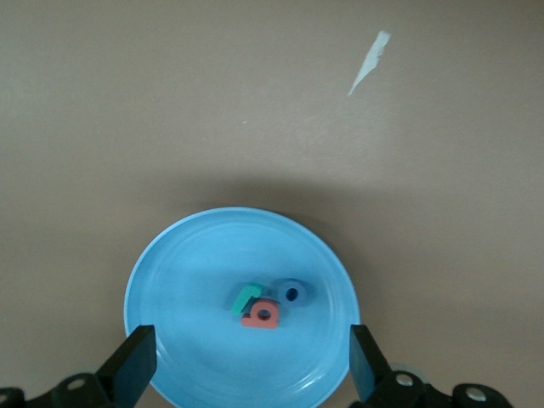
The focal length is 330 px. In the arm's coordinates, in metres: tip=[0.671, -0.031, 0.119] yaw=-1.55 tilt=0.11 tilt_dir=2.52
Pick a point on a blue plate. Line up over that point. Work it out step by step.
Blue plate: pixel (216, 361)
Going straight down, the gripper lands at: (272, 254)
Offset right in the picture ≈ -0.053 m
Offset up in the picture ≈ -0.102 m
Picture right, in the arm's axes = (cos(yaw), sin(yaw)) = (cos(-1.55), sin(-1.55)) = (0.021, -1.000)
Picture up, in the arm's axes = (-sin(yaw), cos(yaw)) = (1.000, 0.021)
Move = offset right × picture right + offset up × picture up = -0.053 × (0.021, -1.000) + (-0.102) × (1.000, 0.021) = (-0.103, 0.051) m
Goal = tip + move = (0.671, -0.031) + (-0.103, 0.051) = (0.568, 0.020) m
Distance to move = √((-0.103)² + 0.051²) = 0.115 m
Lined up before moving (within 0.02 m)? 0.115 ≥ 0.02, so no
